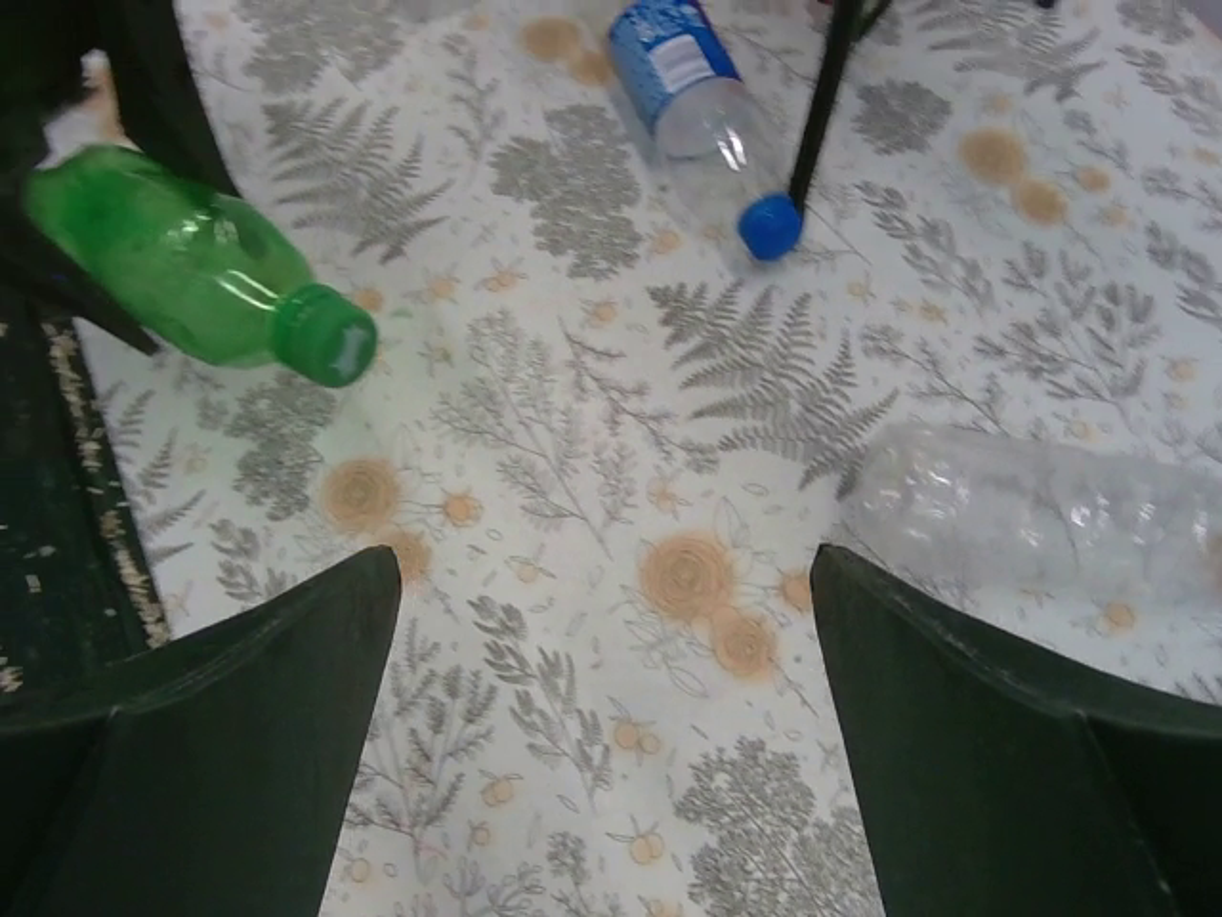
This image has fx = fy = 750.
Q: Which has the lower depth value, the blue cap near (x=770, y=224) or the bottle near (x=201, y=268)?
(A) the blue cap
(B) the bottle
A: B
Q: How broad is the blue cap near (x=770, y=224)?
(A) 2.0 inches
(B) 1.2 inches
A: B
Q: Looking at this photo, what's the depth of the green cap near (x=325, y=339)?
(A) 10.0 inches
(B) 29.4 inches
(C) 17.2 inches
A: A
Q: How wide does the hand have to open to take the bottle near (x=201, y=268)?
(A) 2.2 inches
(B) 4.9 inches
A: A
